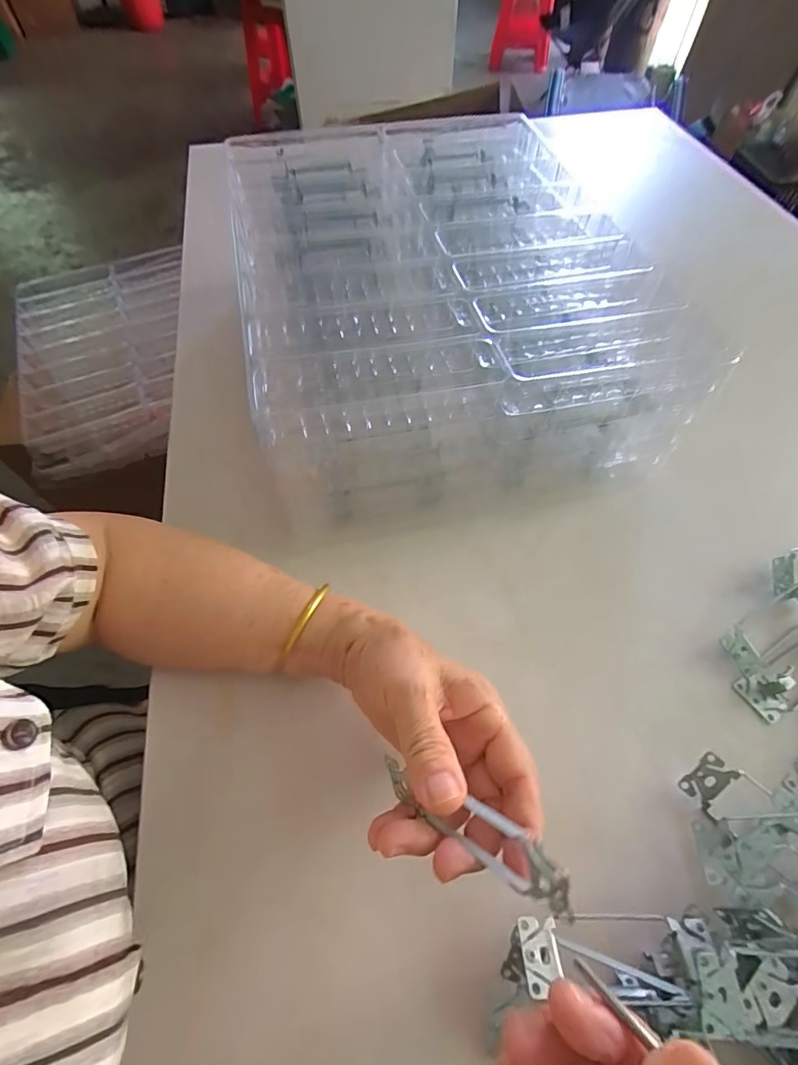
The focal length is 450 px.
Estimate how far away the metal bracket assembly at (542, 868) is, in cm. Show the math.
Endpoints: (385, 762), (570, 897)
Physical size: about 11.2 cm
Size in pixels = sqrt((570 - 385)^2 + (897 - 762)^2) = 229 px
Distance from the camera = focal length * physical size / size in pixels = 450 * 11.2 / 229 = 22.0 cm
